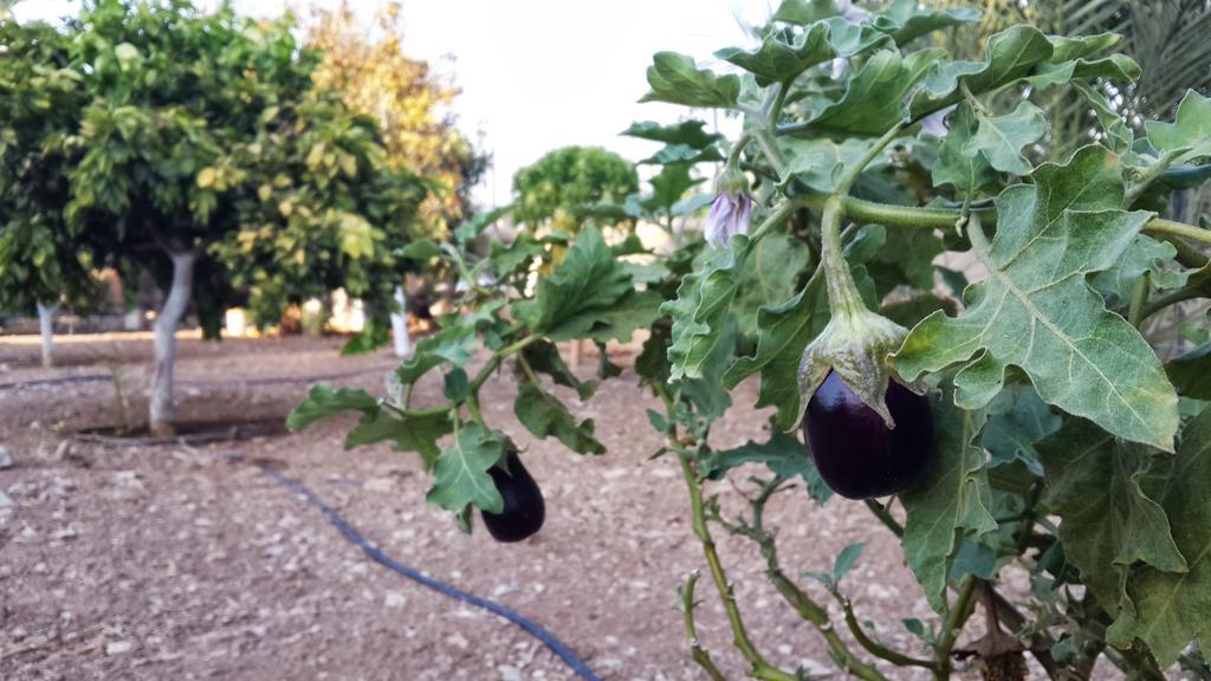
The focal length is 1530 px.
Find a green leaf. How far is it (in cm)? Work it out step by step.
Position in the image: (1053, 307)
Edge pixels: (1036, 173), (1069, 412)
Apparent size = sqrt((1069 - 1036)^2 + (412 - 173)^2) = 241 px
Actual size: about 11.1 cm
Distance from the camera = focal length * actual size / apparent size = 1530 * 11.1 / 241 = 70.5 cm
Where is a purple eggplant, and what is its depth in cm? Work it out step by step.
Position in the image: (867, 440)
Edge pixels: (803, 422), (931, 455)
Apparent size = sqrt((931 - 803)^2 + (455 - 422)^2) = 132 px
Actual size: about 6.6 cm
Distance from the camera = focal length * actual size / apparent size = 1530 * 6.6 / 132 = 76.5 cm
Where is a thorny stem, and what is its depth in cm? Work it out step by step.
Position in the image: (833, 237)
Edge pixels: (835, 317), (886, 133)
Apparent size = sqrt((886 - 835)^2 + (317 - 133)^2) = 191 px
Actual size: about 9.5 cm
Distance from the camera = focal length * actual size / apparent size = 1530 * 9.5 / 191 = 76.1 cm
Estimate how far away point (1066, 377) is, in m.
0.676
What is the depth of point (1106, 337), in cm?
67.7
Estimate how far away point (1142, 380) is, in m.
0.665
